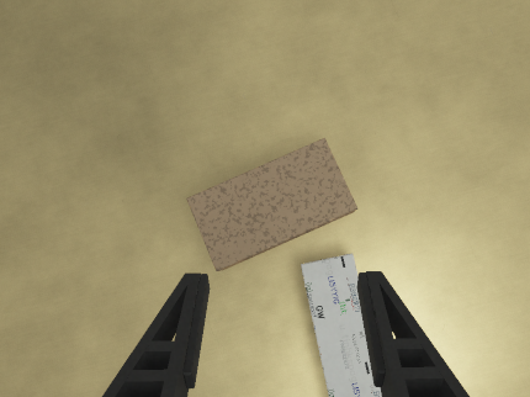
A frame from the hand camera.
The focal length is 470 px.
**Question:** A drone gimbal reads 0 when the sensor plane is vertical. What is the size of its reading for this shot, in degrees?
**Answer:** 81 degrees

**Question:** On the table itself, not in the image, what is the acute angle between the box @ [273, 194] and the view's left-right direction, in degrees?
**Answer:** 23 degrees

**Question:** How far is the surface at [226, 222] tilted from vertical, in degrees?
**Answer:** 90 degrees

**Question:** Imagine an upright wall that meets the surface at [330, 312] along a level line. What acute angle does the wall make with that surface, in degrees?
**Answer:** 90 degrees

